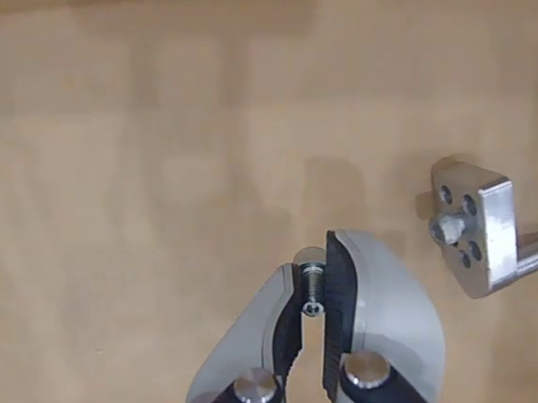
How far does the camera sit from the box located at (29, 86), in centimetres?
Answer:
approximately 12 cm
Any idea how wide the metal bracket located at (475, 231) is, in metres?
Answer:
approximately 0.02 m
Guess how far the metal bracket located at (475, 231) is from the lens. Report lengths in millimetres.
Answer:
approximately 130 mm
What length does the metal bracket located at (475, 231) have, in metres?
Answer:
approximately 0.04 m
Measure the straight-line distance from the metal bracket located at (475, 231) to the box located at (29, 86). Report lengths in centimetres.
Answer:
approximately 14 cm
